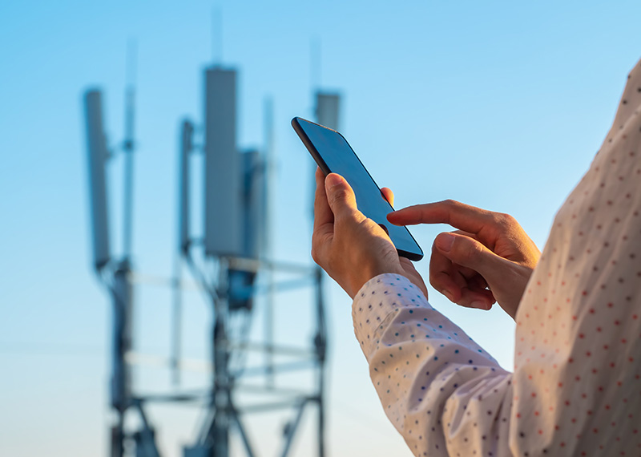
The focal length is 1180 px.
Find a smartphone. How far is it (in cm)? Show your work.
Location: (357, 178)
Endpoints: (298, 117), (420, 258)
Span in pixels = √((420 − 298)² + (258 − 117)²) = 186 px
Actual span ≈ 14.3 cm
Distance from the camera = focal length × actual span ÷ span in pixels = 1180 × 14.3 ÷ 186 = 90.7 cm
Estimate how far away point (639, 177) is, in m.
0.571
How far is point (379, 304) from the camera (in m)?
0.672
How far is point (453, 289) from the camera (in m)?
0.913
